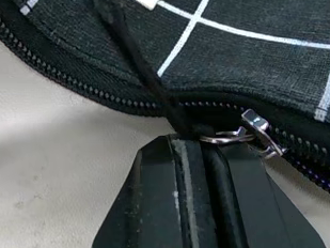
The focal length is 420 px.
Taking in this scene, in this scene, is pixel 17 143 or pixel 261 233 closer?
pixel 261 233

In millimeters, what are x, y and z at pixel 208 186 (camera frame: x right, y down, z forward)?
(7, 11, 73)

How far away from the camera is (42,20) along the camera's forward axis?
0.10 metres

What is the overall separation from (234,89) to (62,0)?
0.04m

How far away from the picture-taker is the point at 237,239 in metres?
0.06

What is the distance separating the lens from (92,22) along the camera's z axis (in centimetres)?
9.9

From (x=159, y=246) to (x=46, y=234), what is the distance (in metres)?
0.05

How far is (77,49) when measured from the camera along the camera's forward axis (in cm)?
9.5

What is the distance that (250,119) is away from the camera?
93 millimetres

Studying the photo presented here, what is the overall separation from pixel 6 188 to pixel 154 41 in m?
0.05

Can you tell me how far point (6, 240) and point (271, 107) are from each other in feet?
0.22

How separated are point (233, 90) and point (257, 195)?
0.03m

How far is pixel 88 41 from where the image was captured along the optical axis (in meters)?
0.10

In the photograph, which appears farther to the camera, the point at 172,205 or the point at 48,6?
the point at 48,6

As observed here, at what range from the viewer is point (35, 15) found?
95mm

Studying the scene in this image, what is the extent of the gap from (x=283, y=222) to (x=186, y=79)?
0.04 m

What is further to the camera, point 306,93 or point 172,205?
point 306,93

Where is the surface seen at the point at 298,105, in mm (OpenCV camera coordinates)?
(29, -4, 92)

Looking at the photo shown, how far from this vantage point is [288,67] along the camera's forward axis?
0.10m

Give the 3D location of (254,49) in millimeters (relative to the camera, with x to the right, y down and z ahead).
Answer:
(22, -18, 105)

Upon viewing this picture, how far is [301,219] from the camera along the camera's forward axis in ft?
0.22
